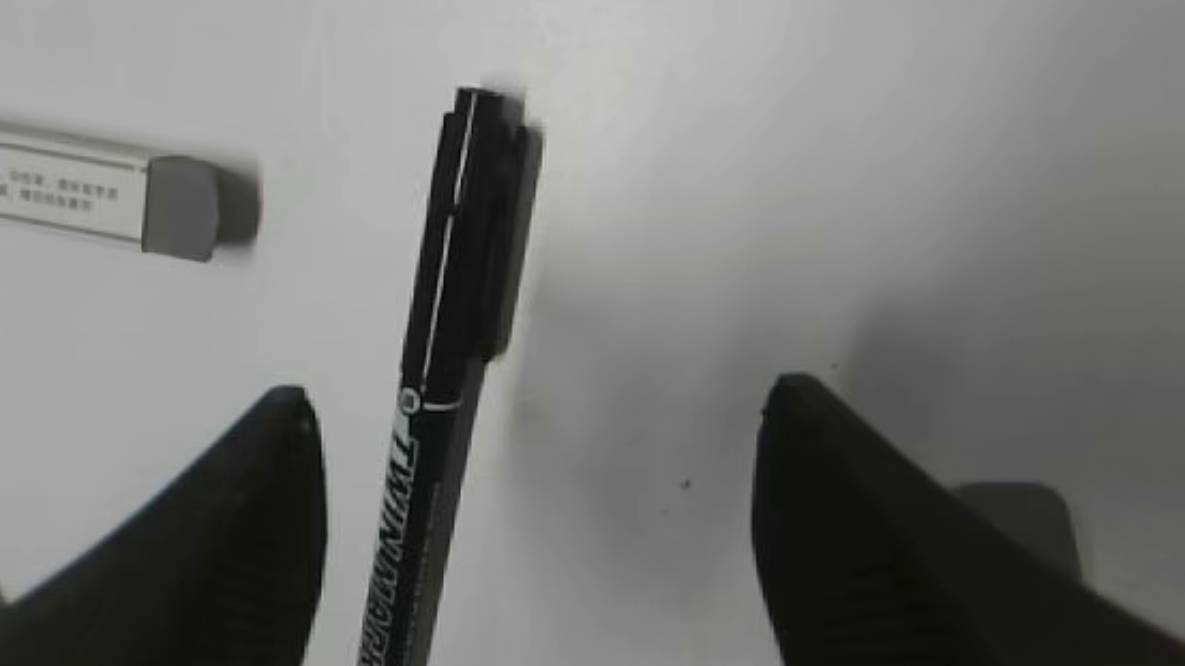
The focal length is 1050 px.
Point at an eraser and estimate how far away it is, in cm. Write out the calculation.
Position in the image: (67, 178)
Edge pixels: (55, 228), (73, 136)
Size in pixels = √((73 − 55)² + (228 − 136)²) = 94 px
Physical size ≈ 1.5 cm
Distance from the camera = focal length × physical size / size in pixels = 1050 × 1.5 / 94 = 16.8 cm
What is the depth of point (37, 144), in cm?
16.8
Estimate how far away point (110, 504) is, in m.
0.186
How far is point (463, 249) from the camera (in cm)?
15.5
